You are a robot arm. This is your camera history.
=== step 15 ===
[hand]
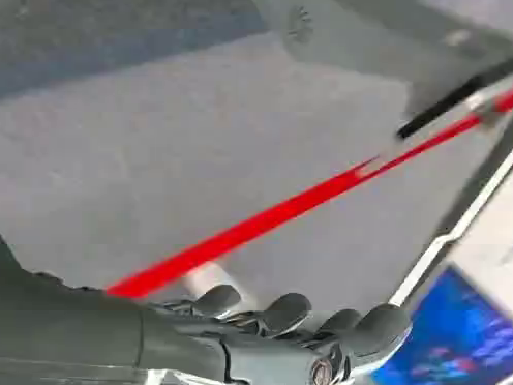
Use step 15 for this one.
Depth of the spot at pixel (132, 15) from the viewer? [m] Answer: It's about 1.30 metres away.
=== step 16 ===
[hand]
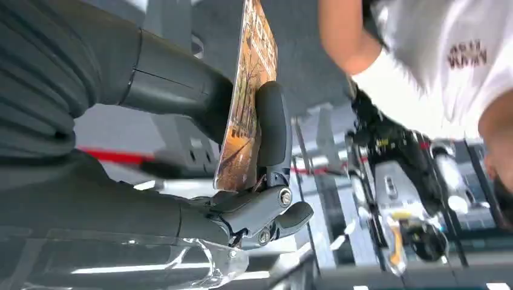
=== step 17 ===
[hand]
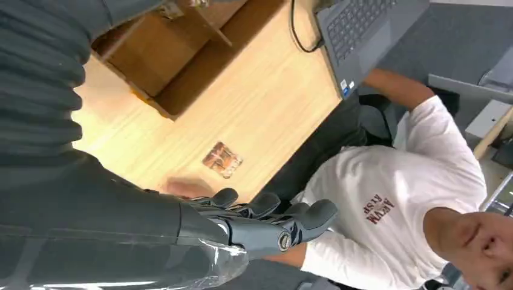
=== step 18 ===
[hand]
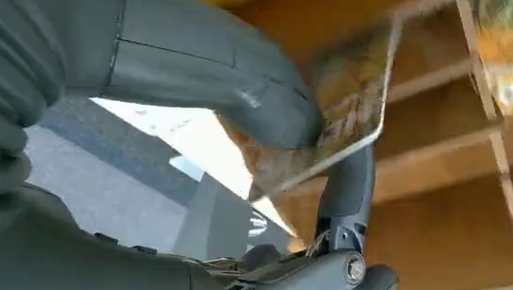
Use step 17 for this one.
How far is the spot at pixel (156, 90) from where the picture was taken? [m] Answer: I'd estimate 0.31 metres.
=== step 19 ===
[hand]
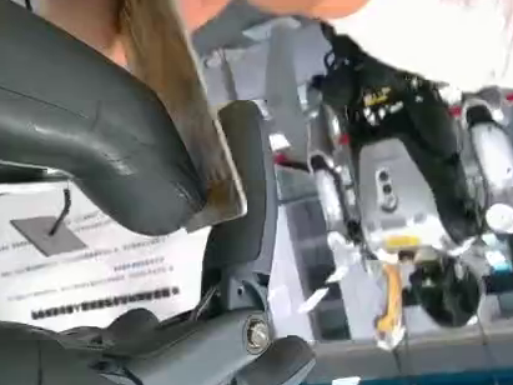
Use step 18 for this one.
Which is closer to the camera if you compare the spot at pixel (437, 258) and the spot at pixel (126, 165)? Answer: The spot at pixel (437, 258) is closest.
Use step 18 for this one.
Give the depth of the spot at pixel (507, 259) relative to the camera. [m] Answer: That's 0.19 metres.
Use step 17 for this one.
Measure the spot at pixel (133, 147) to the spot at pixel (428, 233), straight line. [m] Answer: They're about 0.75 metres apart.
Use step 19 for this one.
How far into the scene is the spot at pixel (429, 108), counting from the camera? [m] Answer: Roughly 1.44 metres.
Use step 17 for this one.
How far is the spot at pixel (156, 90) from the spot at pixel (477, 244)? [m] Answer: Estimated: 0.72 metres.
